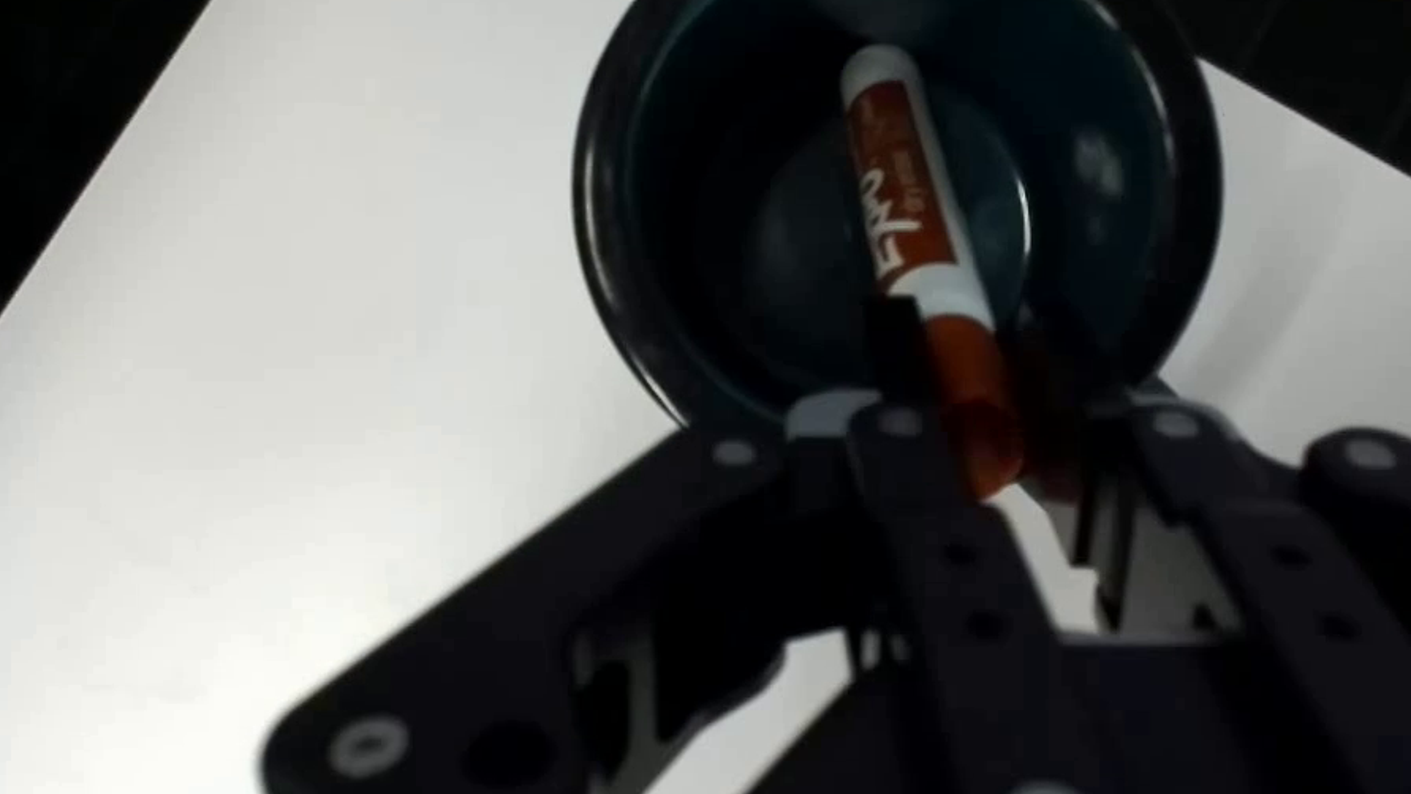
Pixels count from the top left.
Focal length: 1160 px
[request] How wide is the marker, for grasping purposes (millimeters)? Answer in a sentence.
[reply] I'd say 16 millimetres.
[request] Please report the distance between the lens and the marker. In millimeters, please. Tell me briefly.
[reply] Roughly 205 millimetres.
